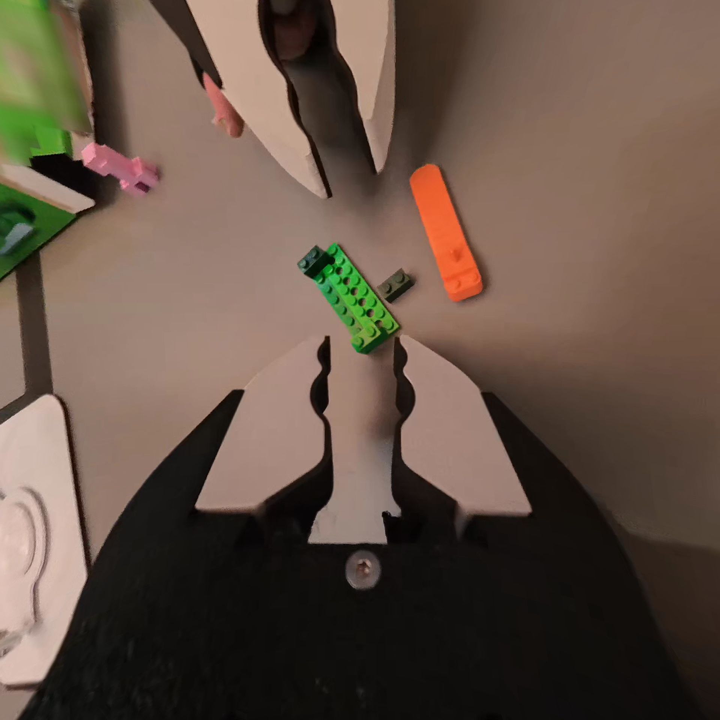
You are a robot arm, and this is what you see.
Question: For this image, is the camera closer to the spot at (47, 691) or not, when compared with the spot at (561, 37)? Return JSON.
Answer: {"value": true}

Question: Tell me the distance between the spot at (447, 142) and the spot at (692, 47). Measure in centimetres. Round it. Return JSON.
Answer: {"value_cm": 10}

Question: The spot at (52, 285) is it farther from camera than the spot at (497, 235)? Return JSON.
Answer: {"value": true}

